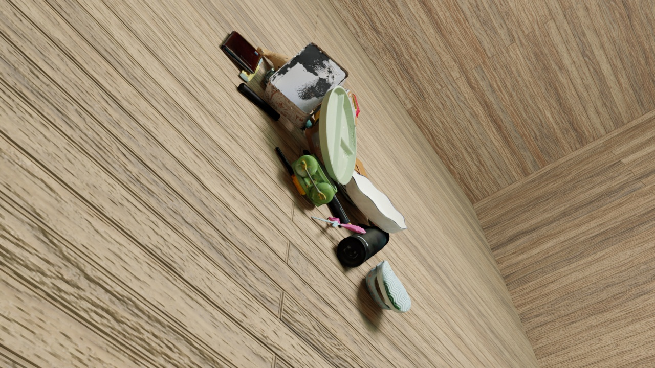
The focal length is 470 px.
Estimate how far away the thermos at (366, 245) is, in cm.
113.1
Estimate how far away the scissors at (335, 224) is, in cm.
105.3
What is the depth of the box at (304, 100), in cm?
116.5
